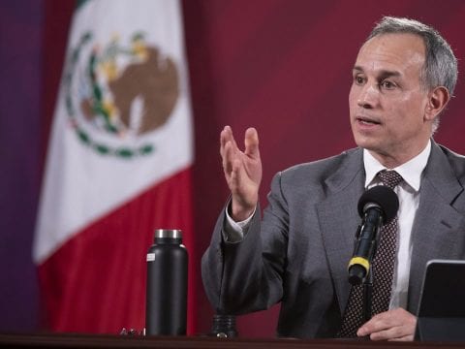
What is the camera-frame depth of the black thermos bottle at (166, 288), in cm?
637.6
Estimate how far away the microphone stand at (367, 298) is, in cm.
636.8
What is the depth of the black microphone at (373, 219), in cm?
631.5
